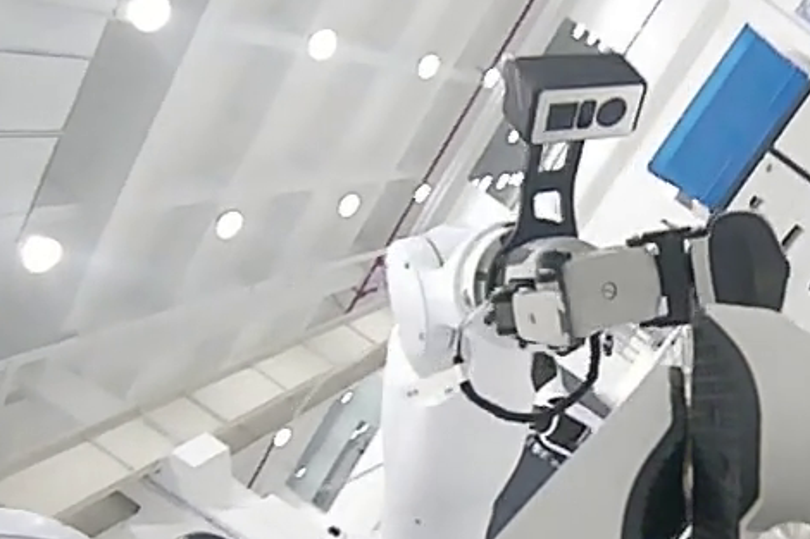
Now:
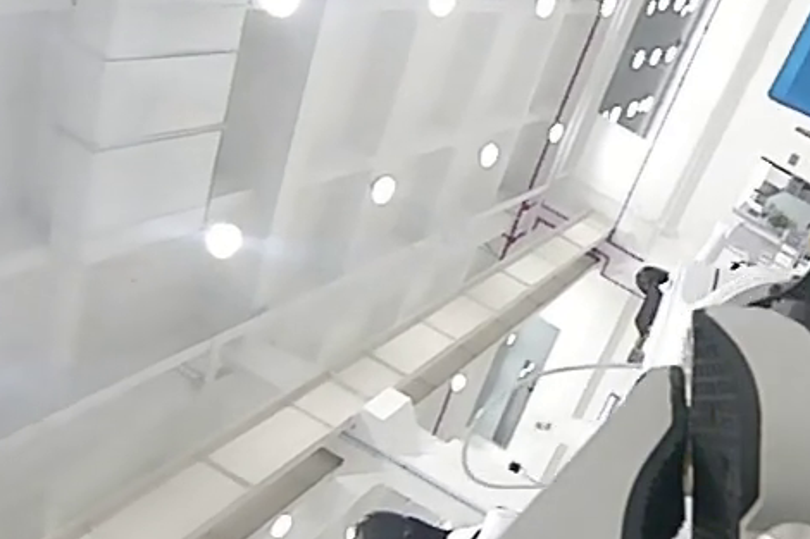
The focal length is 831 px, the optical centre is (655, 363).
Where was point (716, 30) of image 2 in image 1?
hidden
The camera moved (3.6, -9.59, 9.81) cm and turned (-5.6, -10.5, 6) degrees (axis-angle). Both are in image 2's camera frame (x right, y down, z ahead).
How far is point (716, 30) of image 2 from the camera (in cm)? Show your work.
In image 1: hidden, so can't triangulate
Depth ≈ 583.6 cm
